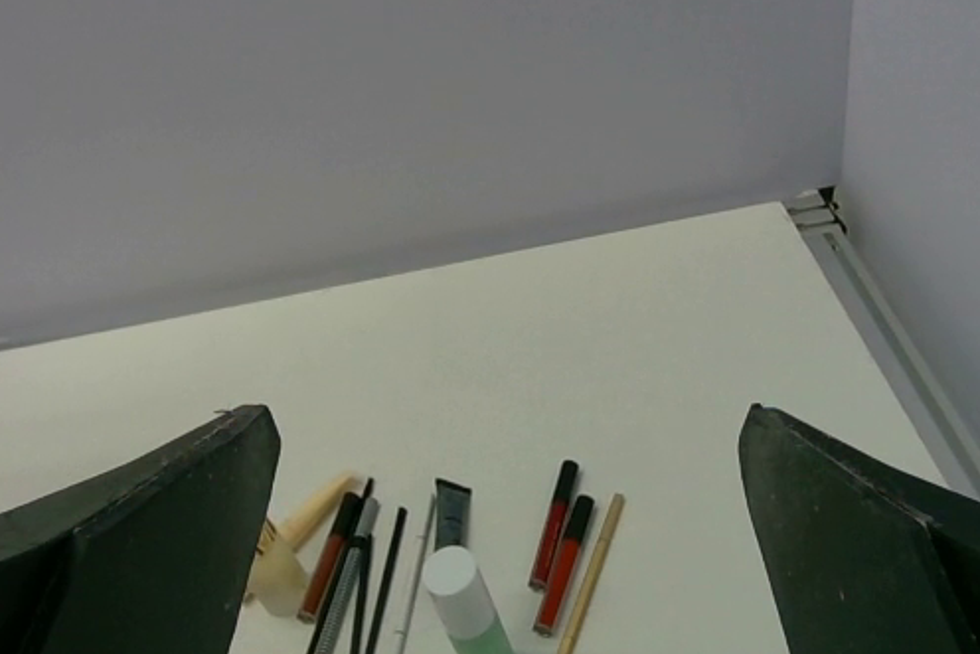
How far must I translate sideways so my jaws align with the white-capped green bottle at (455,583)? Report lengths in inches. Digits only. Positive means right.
-1
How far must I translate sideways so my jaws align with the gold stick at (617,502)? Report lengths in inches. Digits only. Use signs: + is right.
3
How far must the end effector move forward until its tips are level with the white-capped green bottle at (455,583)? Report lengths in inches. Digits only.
3
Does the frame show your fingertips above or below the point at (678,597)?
above
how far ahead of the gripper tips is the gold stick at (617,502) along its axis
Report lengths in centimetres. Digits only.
18
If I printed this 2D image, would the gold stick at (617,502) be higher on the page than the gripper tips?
no
